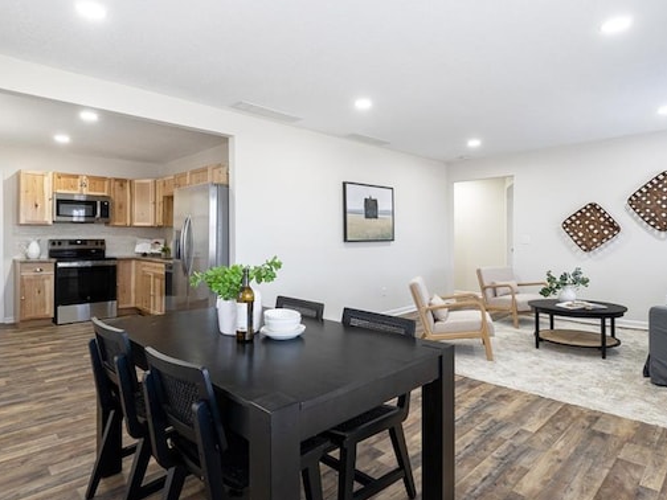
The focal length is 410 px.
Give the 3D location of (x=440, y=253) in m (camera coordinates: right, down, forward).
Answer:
(1.90, 0.05, 7.34)

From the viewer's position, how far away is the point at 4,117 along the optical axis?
14.4 ft

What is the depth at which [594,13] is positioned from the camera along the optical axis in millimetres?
2470

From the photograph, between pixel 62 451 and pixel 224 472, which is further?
pixel 62 451

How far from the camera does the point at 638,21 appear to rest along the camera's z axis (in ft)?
8.47

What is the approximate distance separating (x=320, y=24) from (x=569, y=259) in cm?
529

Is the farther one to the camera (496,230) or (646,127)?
(496,230)

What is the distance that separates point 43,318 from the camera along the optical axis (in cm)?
567

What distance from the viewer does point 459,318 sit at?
427 cm

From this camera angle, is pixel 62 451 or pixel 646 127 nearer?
pixel 62 451

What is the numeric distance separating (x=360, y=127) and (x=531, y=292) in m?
3.75

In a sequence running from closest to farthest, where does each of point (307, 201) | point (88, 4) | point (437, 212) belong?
1. point (88, 4)
2. point (307, 201)
3. point (437, 212)

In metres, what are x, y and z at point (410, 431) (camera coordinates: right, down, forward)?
(0.50, 1.17, 2.67)

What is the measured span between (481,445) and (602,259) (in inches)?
180

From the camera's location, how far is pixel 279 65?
3162mm

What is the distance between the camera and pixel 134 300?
6.63 metres

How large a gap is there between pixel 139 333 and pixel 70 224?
546cm

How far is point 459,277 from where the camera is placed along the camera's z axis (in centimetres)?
880

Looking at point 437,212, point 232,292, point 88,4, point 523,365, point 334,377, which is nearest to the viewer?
point 334,377

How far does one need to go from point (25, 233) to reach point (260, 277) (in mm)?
5931

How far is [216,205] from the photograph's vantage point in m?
4.38

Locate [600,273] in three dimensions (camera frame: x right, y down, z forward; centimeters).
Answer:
(379, 32, 588)

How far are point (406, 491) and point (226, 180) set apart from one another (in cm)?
388
